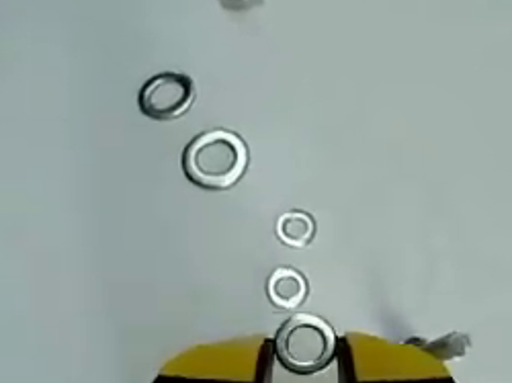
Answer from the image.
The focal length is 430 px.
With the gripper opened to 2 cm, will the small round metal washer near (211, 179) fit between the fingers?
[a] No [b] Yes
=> a
